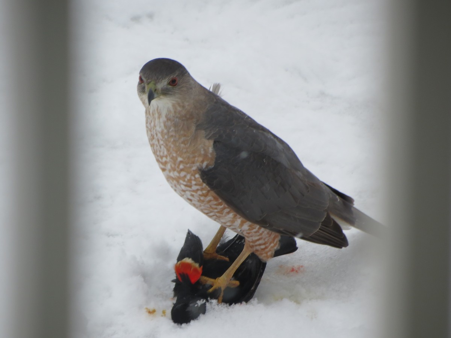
<question>Depth reading at the cooper's hawk?
Options: 69.8 cm | 40.8 cm | 23.8 cm | 119.6 cm</question>
<answer>69.8 cm</answer>
